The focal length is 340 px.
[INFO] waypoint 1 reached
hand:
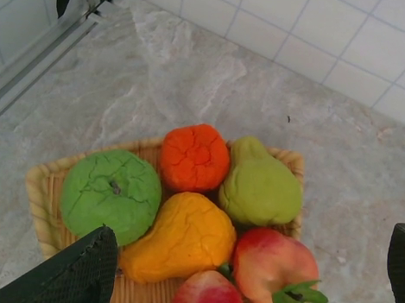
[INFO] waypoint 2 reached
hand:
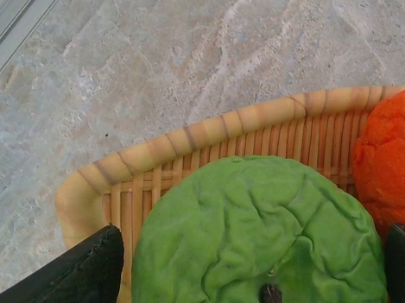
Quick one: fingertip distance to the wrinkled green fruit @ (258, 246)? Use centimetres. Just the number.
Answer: 2.4
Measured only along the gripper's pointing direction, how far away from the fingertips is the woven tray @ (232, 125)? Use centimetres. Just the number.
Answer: 4.1
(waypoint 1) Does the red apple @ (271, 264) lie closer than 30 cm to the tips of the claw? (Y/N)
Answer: Y.
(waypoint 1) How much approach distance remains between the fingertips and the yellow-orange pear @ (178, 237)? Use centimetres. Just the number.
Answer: 10.5
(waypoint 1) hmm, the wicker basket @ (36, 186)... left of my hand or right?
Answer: left
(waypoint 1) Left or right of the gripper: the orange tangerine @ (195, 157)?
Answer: left
